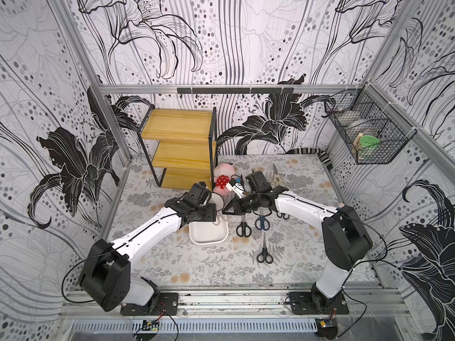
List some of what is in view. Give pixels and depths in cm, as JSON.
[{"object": "medium black handled scissors", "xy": [264, 256], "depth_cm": 85.8}, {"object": "black hook rail", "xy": [180, 90], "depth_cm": 92.1}, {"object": "small circuit board", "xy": [151, 326], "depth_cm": 73.9}, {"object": "black yellow connector box", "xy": [327, 328], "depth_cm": 72.5}, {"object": "green lid in basket", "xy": [366, 140], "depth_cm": 81.2}, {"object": "aluminium base rail", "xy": [217, 301], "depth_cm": 76.7}]
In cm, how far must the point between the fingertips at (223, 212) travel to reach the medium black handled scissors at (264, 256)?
25.0
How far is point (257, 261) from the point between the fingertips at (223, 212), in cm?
24.4
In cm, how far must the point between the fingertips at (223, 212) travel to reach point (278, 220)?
29.2
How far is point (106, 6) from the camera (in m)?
0.72
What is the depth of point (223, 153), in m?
1.26
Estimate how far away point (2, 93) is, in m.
0.53
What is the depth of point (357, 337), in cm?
68.3
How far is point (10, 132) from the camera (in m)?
0.55
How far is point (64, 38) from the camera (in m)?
0.75
